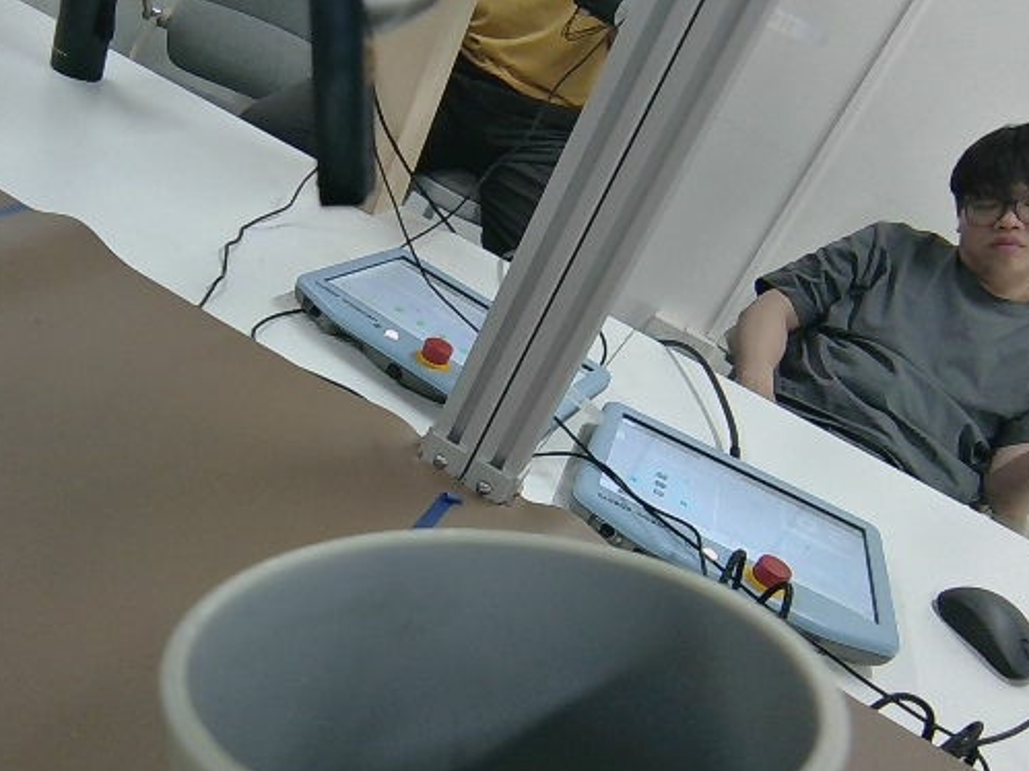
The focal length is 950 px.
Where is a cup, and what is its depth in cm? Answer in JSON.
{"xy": [454, 739], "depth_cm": 13.9}
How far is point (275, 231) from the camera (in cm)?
111.2
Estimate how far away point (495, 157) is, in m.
1.582
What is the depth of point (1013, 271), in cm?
159.5
